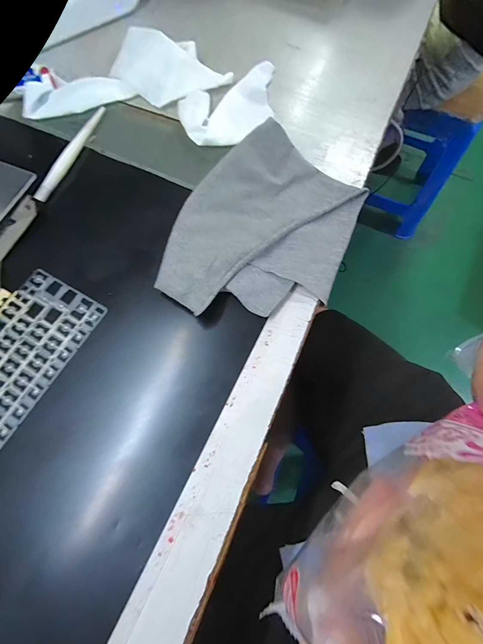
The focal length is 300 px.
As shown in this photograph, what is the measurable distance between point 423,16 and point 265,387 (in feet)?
1.543

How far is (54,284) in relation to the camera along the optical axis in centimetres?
25.2

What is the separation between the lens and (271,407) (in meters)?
0.218

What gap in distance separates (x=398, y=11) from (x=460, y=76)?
0.635 meters

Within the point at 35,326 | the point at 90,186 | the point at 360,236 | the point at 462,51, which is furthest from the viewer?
the point at 360,236

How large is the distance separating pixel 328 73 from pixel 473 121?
83.7cm

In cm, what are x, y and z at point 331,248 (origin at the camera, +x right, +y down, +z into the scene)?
(7.9, -6.4, 26.0)

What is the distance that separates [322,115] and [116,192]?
0.752ft

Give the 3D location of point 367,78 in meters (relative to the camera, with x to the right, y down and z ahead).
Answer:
(0.138, -0.268, 0.327)

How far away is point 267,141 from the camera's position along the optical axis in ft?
0.844

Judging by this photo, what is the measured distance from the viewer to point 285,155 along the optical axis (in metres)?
0.266

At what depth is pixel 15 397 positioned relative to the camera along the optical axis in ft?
0.733

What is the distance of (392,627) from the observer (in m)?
0.113

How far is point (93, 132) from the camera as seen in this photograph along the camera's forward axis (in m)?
0.308

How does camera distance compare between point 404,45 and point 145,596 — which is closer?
point 145,596

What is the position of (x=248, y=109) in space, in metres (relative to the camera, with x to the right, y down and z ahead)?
(0.007, -0.226, 0.316)

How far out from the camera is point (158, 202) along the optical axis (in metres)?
0.283

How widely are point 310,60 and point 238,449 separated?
0.419 metres

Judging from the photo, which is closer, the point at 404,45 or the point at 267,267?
the point at 267,267

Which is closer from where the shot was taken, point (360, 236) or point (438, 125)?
point (438, 125)

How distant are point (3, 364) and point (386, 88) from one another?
1.482ft

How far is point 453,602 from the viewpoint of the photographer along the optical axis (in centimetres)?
10.1

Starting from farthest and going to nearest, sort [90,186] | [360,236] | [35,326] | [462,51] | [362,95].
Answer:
[360,236], [462,51], [362,95], [90,186], [35,326]
